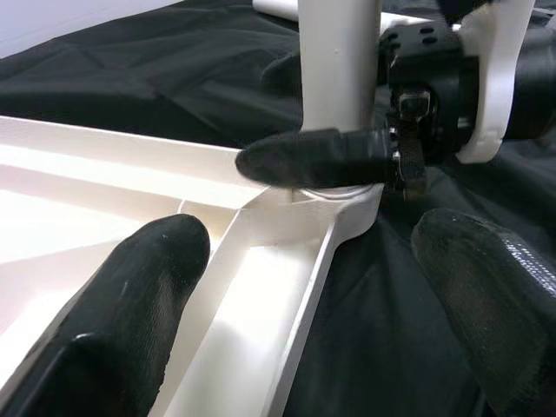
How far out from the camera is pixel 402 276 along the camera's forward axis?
0.203 metres

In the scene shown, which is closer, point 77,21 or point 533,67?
point 533,67

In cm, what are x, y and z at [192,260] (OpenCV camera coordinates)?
(-2.2, 1.3, 8.7)

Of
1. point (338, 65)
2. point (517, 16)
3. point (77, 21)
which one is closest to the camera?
point (517, 16)

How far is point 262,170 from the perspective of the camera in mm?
177

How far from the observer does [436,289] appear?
0.296 feet

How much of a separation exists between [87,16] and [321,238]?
18.69 inches

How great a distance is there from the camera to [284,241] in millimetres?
197

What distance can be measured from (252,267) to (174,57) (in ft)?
1.006

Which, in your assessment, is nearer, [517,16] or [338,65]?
[517,16]

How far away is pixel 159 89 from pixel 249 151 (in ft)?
0.715

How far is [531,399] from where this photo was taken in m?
0.060

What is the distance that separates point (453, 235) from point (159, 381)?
7.0 cm

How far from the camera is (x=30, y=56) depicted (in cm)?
41.5

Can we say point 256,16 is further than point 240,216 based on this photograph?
Yes

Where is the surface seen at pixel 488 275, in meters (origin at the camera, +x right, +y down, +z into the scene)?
(0.040, 0.013, 0.068)

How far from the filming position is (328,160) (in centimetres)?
15.4

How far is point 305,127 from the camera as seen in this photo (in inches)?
7.49

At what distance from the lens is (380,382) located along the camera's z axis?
16.4 cm

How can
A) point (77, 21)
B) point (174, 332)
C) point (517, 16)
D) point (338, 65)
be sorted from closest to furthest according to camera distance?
point (174, 332) < point (517, 16) < point (338, 65) < point (77, 21)

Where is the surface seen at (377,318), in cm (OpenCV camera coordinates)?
(5.1, 5.9, 18.8)

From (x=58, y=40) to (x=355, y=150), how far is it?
0.465 m

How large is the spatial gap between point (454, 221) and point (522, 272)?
22mm
